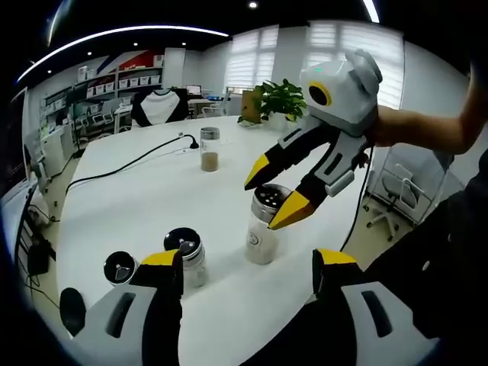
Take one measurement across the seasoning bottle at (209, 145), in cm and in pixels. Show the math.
Physical size ≈ 12.5 cm
Edge pixels: (209, 127), (209, 171)
Apparent size = 171 - 127 = 44 px
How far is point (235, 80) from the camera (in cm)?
338.8
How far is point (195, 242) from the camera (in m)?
0.155
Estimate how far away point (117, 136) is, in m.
0.691
